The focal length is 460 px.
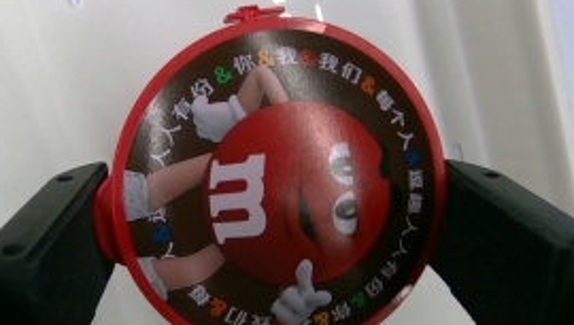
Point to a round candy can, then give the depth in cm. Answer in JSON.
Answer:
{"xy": [273, 200], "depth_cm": 7.8}

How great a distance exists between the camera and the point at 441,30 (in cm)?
17.9

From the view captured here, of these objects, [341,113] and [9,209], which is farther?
[9,209]

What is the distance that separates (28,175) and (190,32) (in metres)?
0.071

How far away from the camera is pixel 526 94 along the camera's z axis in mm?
162

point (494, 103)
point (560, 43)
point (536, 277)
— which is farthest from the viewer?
point (560, 43)

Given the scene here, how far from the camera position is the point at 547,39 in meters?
0.149

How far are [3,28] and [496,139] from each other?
0.175 meters

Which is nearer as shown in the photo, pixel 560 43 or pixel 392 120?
pixel 392 120

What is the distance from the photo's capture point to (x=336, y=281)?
8.2cm

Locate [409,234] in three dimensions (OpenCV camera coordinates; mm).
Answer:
(21, 13, 84)

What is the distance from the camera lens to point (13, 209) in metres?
0.140

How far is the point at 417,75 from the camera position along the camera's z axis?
0.583ft

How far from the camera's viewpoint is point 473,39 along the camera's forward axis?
17.4 cm

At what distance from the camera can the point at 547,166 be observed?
164 millimetres

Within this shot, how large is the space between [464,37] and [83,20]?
0.135 m

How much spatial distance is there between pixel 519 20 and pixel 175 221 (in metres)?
0.133

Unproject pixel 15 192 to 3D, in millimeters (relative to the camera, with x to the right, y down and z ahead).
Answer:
(-87, 10, 140)
